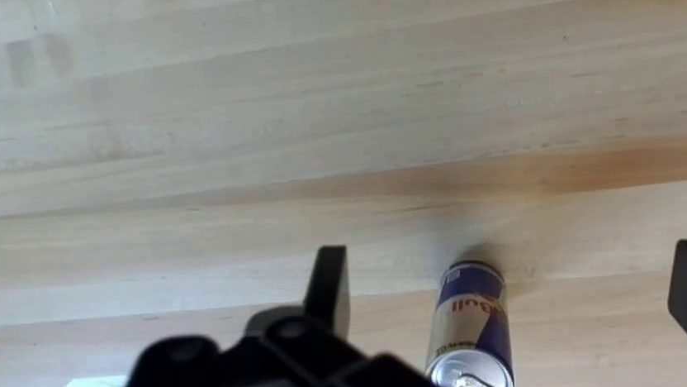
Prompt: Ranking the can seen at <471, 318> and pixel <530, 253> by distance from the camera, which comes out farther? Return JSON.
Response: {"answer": "pixel <530, 253>"}

